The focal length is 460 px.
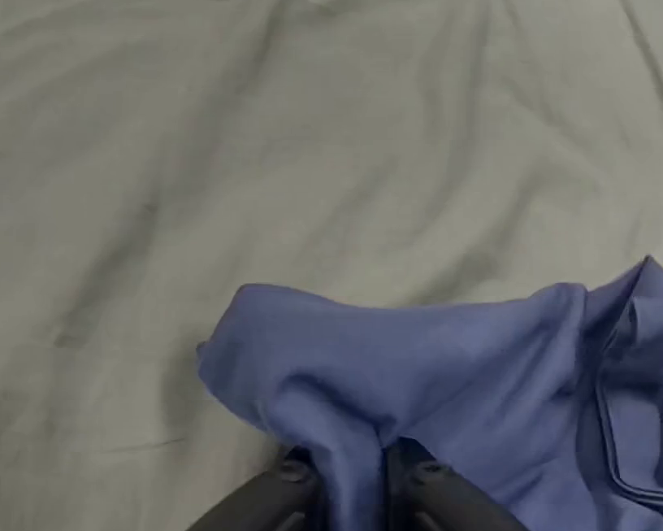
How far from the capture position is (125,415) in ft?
0.414

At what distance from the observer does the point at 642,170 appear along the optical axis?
238 millimetres

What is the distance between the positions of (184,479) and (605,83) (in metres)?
0.332

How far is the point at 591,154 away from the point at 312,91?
6.31 inches

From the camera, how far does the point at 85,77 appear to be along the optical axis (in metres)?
0.167

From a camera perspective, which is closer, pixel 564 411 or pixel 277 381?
pixel 277 381

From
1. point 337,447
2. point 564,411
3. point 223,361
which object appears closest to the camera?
point 337,447

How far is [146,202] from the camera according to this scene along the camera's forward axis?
0.154 m

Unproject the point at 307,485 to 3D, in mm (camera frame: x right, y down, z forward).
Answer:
(-5, 46, 89)

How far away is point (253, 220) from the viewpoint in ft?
0.529

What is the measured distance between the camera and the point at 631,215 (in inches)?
8.60

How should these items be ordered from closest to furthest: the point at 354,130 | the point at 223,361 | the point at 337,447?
1. the point at 337,447
2. the point at 223,361
3. the point at 354,130

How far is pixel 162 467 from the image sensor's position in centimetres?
12.3

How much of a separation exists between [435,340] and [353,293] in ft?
0.153

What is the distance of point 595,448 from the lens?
143mm

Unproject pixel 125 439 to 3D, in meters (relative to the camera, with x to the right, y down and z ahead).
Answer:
(-0.062, 0.052, 0.123)

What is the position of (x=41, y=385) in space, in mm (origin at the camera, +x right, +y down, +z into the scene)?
(-89, 37, 122)

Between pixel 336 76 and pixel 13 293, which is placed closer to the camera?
pixel 13 293

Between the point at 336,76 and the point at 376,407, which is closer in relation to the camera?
the point at 376,407

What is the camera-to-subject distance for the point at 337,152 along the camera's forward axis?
182 mm

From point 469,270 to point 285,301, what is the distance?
8.5cm

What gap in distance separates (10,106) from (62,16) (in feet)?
0.193

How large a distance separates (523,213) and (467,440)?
4.47 inches
